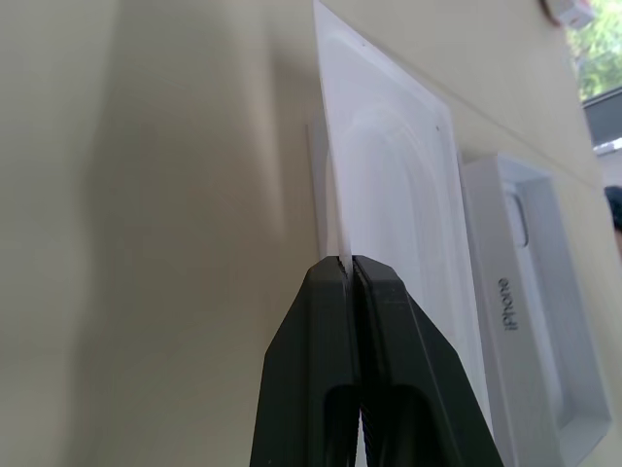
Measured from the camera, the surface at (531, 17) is 0.485 m away.
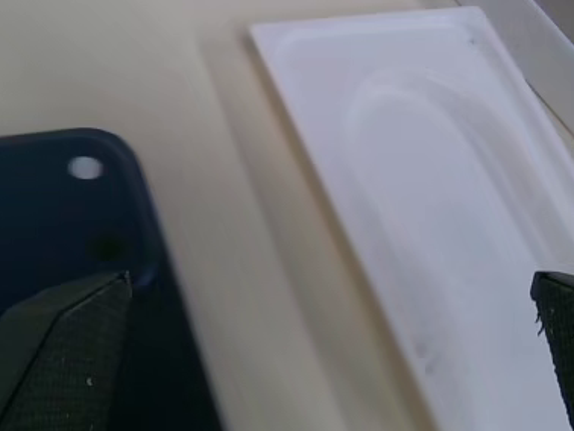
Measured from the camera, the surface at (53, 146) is 0.136 m away.
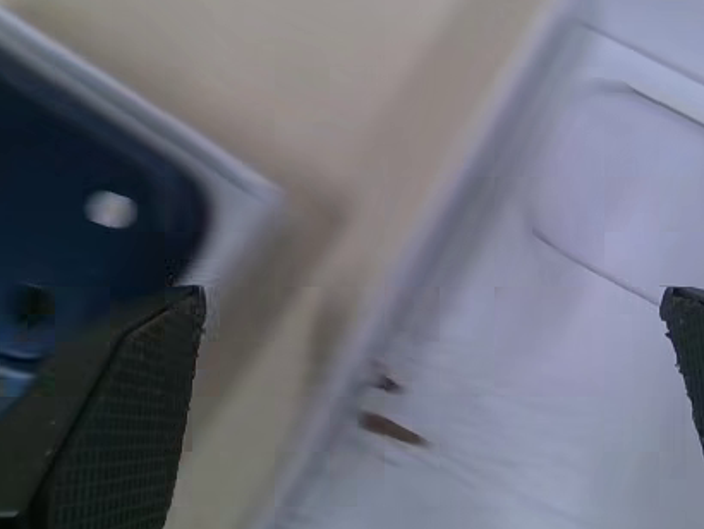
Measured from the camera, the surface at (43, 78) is 0.130 m away.
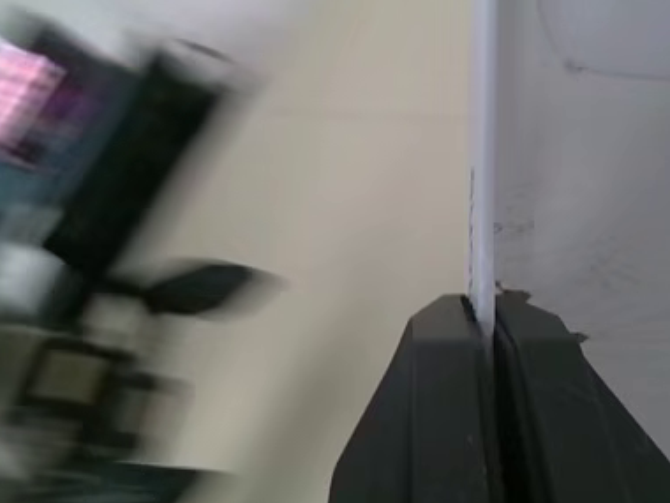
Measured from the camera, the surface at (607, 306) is 0.105 m away.
